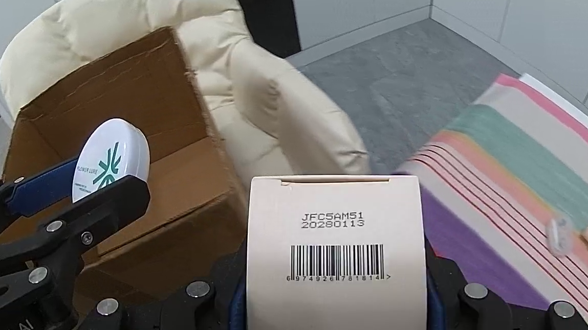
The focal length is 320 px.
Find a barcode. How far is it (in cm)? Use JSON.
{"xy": [361, 260], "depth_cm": 8.2}
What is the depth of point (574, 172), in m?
0.368
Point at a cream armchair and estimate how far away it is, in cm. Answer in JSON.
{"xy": [276, 122], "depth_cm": 46.5}
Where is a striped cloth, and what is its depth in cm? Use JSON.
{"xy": [520, 157], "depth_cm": 39.5}
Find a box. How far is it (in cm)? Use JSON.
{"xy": [193, 221], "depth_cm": 18.8}
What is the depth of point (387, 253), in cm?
8.2
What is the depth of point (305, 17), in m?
1.158
